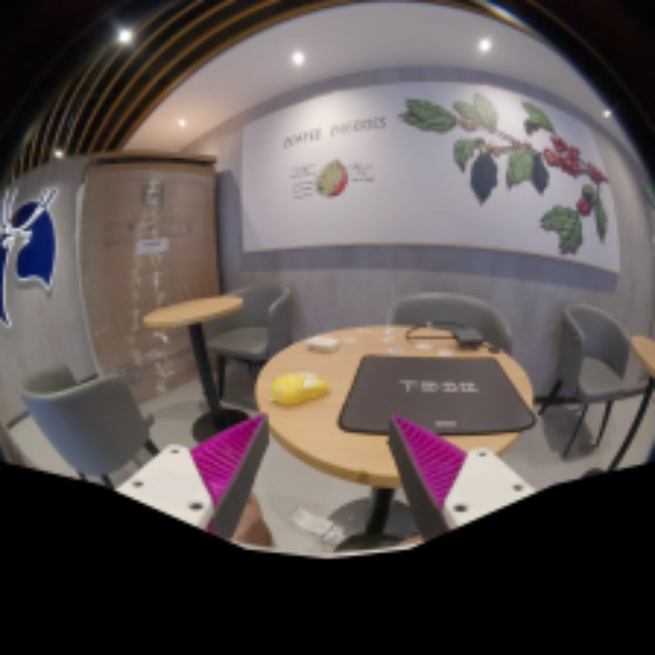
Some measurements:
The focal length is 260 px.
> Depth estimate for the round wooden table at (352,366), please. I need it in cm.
Around 51.3 cm.
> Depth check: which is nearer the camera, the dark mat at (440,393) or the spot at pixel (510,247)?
The dark mat at (440,393) is nearer the lens.
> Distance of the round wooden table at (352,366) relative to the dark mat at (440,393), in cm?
About 18.9 cm, straight-line.
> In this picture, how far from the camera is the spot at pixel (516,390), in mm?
Roughly 350 mm from the viewpoint.
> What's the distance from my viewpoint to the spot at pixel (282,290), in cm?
192.1 cm.
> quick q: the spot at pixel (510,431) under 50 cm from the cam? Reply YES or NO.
YES
